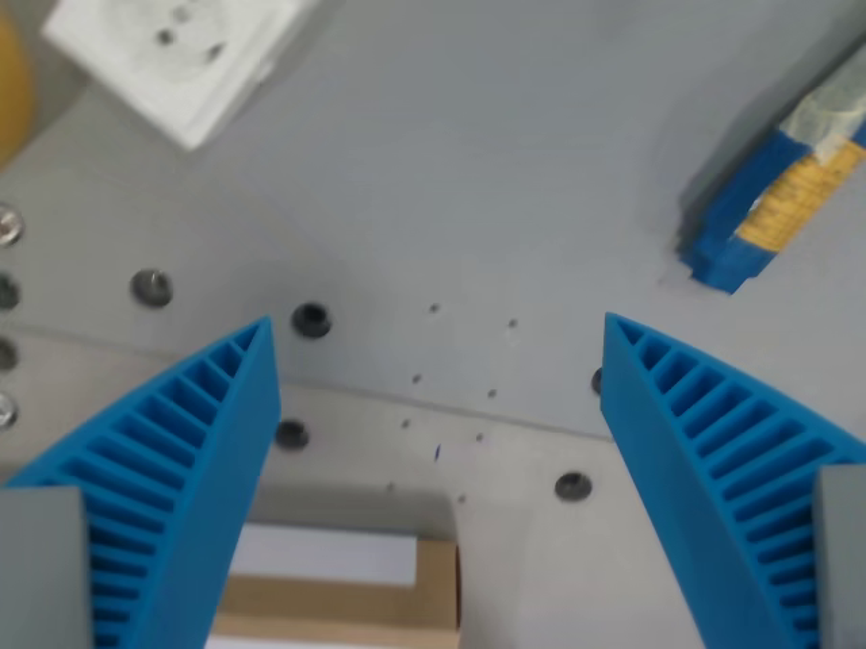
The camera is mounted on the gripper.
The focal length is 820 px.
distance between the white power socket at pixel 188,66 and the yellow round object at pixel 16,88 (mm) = 83
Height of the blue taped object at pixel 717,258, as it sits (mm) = 33
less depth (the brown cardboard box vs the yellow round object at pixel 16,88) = yellow round object
